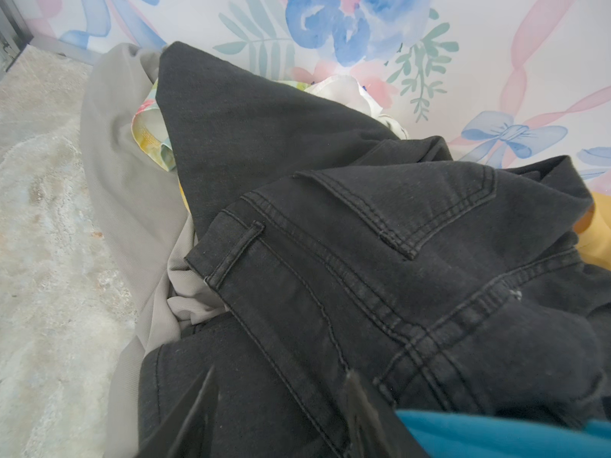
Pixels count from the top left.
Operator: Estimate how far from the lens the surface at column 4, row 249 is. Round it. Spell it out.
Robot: Twenty-one centimetres
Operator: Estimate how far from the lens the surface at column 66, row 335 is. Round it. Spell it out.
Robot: Twenty centimetres
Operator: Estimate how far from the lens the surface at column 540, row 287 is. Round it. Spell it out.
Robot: Eighteen centimetres
